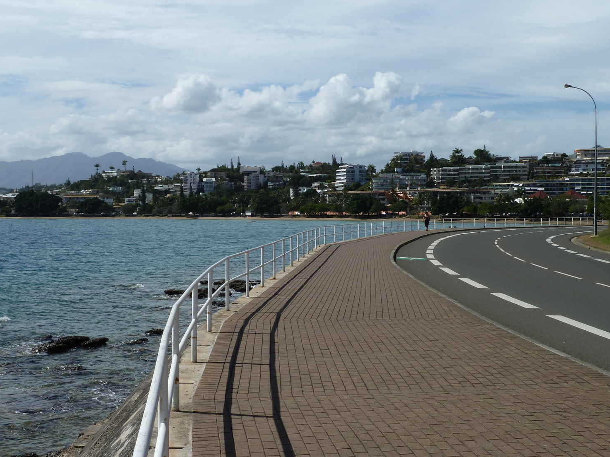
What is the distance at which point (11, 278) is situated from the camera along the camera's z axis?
36705 millimetres

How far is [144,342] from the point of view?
16521 millimetres

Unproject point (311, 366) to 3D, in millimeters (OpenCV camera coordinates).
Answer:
(76, 1533, 6501)

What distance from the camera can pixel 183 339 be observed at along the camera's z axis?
6.02m

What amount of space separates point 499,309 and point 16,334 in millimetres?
15269

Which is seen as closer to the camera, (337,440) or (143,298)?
(337,440)

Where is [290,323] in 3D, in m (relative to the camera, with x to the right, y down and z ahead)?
(-0.22, 1.45, 8.96)

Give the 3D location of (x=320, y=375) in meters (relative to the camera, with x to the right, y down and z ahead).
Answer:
(0.17, 1.55, 6.18)

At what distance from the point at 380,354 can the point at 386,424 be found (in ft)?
7.85

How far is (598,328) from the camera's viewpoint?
29.9 feet

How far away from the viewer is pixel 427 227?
146ft

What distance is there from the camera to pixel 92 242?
250 ft

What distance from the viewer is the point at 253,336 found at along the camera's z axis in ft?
26.2

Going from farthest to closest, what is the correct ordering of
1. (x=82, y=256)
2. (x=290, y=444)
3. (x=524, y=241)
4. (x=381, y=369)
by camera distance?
(x=82, y=256)
(x=524, y=241)
(x=381, y=369)
(x=290, y=444)

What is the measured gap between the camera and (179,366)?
6409 millimetres

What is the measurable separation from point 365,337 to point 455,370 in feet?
6.11

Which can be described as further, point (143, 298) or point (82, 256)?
point (82, 256)

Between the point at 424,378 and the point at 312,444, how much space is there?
6.93 ft

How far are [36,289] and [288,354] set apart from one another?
2738 cm

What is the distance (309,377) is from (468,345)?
8.45 feet

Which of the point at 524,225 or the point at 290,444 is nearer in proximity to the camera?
the point at 290,444

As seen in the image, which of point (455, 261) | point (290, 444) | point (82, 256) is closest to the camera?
point (290, 444)

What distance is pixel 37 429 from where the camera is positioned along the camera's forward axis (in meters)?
10.3
